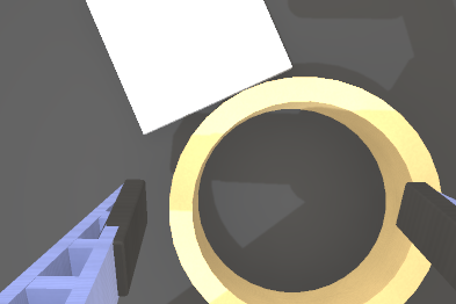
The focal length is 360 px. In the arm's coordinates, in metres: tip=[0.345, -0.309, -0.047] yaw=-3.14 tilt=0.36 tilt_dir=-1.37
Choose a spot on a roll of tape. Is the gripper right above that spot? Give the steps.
Roll of tape: at (346, 295)
Where the gripper would land: (262, 190)
Offset right in the picture ≈ 0.030 m
Offset up in the picture ≈ -0.037 m
Picture right, in the arm's axes = (cos(yaw), sin(yaw)) = (cos(-3.14), sin(-3.14)) = (-1.000, -0.002)
Picture up, in the arm's axes = (-sin(yaw), cos(yaw)) = (0.002, -1.000)
Move = offset right * picture right + offset up * picture up = 0.030 * (-1.000, -0.002) + (-0.037) * (0.002, -1.000) = (-0.030, 0.037) m
Target = tip + move = (0.345, -0.309) + (-0.030, 0.037) = (0.315, -0.272) m
Distance to move = sqrt((-0.030)^2 + 0.037^2) = 0.048 m
Lined up (within 0.02 m)? 0.048 >= 0.02, so no
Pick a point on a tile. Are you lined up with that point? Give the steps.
Tile: at (185, 31)
Where the gripper would land: (262, 190)
Offset right in the picture ≈ -0.033 m
Offset up in the picture ≈ 0.064 m
Picture right, in the arm's axes = (cos(yaw), sin(yaw)) = (cos(-3.14), sin(-3.14)) = (-1.000, -0.002)
Picture up, in the arm's axes = (-sin(yaw), cos(yaw)) = (0.002, -1.000)
Move = offset right * picture right + offset up * picture up = -0.033 * (-1.000, -0.002) + 0.064 * (0.002, -1.000) = (0.033, -0.064) m
Target = tip + move = (0.345, -0.309) + (0.033, -0.064) = (0.378, -0.373) m
Distance to move = sqrt(0.033^2 + (-0.064)^2) = 0.072 m
Lined up (within 0.02 m)? 0.072 >= 0.02, so no
